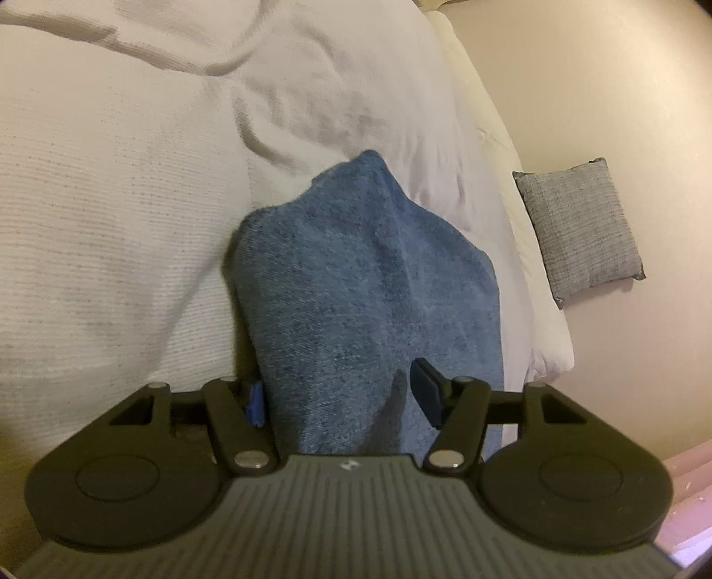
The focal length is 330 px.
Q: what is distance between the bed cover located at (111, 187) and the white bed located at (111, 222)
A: 0.6in
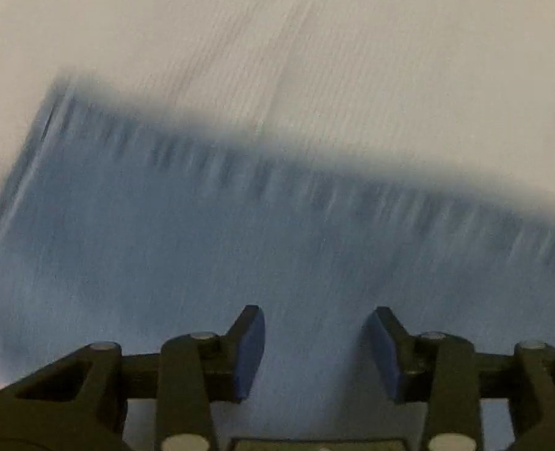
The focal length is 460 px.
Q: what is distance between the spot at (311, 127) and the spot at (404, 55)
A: 2.7in
